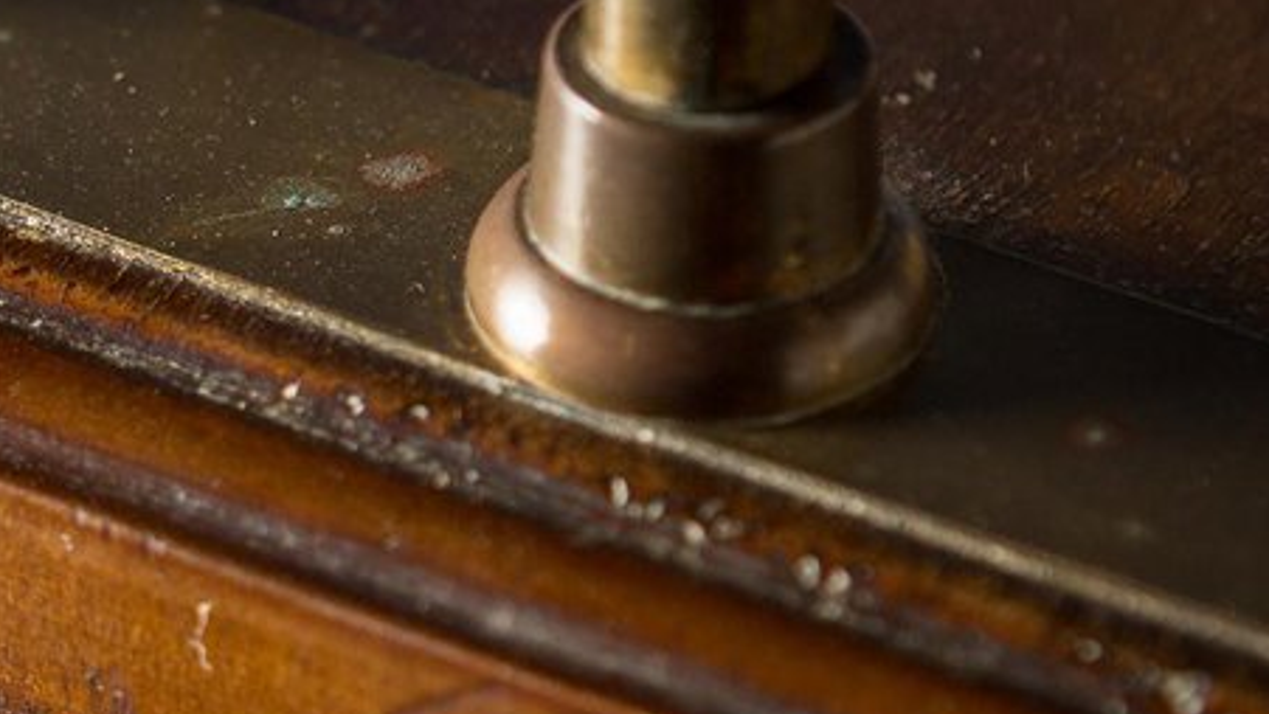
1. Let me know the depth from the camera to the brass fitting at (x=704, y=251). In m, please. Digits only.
0.34
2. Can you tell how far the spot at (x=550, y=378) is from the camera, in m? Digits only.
0.35
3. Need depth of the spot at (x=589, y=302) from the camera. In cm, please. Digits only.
34
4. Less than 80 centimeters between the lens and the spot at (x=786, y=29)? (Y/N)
Y
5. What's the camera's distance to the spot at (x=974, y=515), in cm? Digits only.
34
